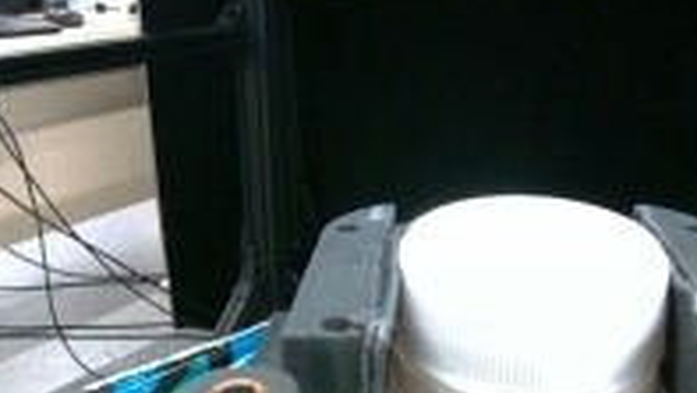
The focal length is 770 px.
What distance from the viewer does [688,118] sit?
1.09 metres

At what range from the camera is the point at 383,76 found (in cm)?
138.5

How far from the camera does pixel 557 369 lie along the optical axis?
0.07 m

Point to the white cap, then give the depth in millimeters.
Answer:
[536,302], 73 millimeters

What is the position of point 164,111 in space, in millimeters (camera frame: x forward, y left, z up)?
(1428, 322, 151)

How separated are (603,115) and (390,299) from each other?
116.5 cm

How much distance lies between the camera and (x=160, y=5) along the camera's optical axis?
1.34 meters

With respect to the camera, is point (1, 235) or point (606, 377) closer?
point (606, 377)

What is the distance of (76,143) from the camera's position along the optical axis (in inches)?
67.65

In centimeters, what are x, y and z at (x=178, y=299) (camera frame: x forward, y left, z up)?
(160.0, 33.5, -20.8)

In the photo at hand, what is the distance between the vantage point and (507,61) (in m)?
1.24

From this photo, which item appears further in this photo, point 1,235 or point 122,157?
point 122,157

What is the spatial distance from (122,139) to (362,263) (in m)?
1.79

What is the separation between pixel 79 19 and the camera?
177.4 cm

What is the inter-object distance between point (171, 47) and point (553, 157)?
647mm

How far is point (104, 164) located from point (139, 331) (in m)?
0.45

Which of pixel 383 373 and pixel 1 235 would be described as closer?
pixel 383 373

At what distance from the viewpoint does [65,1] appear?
6.194 feet
